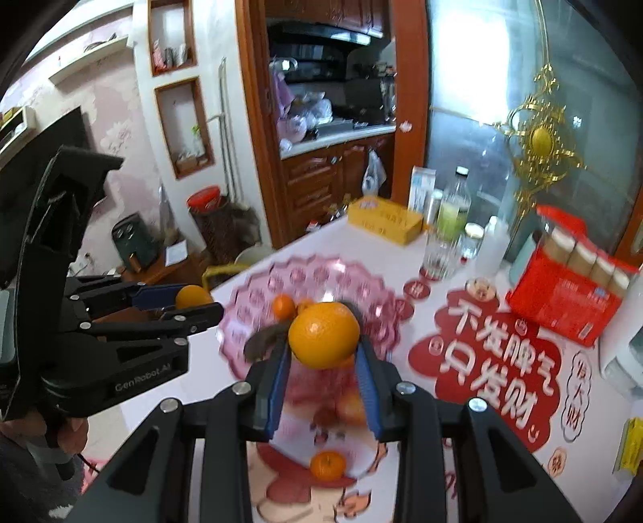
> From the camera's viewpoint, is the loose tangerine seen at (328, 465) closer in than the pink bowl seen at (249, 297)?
yes
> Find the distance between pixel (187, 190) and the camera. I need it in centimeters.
130.2 cm
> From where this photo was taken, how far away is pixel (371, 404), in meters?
0.078 m
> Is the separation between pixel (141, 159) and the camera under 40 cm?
no
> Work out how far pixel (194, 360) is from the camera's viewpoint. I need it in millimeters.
376 mm
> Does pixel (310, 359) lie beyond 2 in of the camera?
yes
